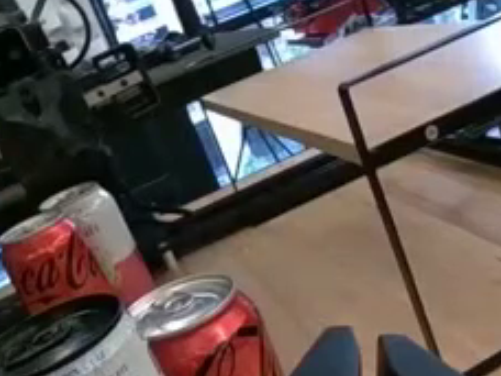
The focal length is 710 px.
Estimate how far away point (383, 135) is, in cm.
36.3
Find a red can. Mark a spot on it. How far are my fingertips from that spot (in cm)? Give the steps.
Where the fingertips would meet: at (383, 356), depth ≈ 10.9 cm
Red can: at (49, 260), depth ≈ 54.0 cm
Ahead = object depth - fingertip depth = 54.0 - 10.9 = 43.1 cm
Right of the fingertips ≈ -21.2 cm
Down from the fingertips ≈ 0.1 cm
Distance = √(ahead² + right² + down²) = √(43.1² + (-21.2)² + 0.1²) = 48.0 cm
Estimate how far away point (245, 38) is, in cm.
119.9
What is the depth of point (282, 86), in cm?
58.7
